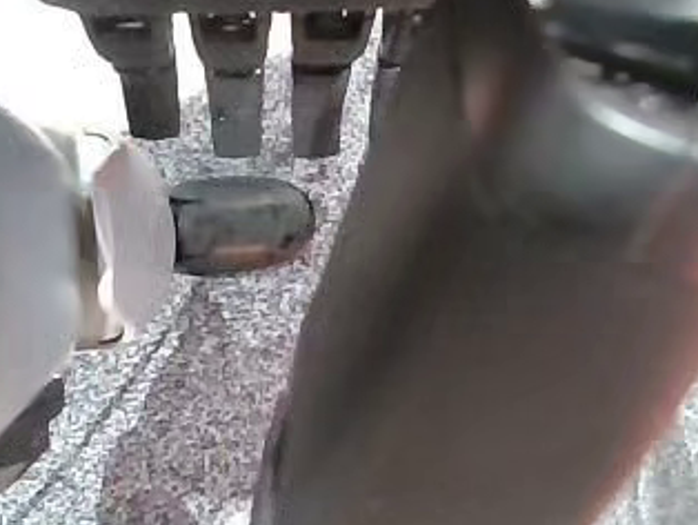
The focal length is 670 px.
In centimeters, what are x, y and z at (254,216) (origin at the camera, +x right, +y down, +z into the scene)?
(-7.0, -3.3, 50.0)

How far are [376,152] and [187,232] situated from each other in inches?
16.65

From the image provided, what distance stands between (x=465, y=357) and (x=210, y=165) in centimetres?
47.2

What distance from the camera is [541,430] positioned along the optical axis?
69 millimetres

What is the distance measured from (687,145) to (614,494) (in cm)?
4.1

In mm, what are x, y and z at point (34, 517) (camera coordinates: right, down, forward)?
(-236, 191, 504)

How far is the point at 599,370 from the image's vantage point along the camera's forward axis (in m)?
0.06

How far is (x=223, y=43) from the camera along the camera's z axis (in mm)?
138

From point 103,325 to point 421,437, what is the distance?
0.16 m

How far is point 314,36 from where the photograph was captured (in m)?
0.13

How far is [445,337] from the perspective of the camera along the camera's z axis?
6.5 cm

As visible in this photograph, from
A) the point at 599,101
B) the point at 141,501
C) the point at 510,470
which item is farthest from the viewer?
the point at 141,501

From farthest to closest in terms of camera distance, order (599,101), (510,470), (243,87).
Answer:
(243,87)
(510,470)
(599,101)

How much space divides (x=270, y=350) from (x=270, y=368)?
1.4 cm

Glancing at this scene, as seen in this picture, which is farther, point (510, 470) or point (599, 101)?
point (510, 470)

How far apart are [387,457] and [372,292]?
0.02m

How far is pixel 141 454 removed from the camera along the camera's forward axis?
0.52 metres

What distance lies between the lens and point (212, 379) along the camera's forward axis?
53.2 cm

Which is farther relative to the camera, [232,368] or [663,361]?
[232,368]

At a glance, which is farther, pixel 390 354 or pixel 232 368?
pixel 232 368

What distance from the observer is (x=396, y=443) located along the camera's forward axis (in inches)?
2.96

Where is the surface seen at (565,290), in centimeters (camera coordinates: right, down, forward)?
(1.7, 0.2, 5.8)

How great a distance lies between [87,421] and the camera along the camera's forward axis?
51.4 centimetres
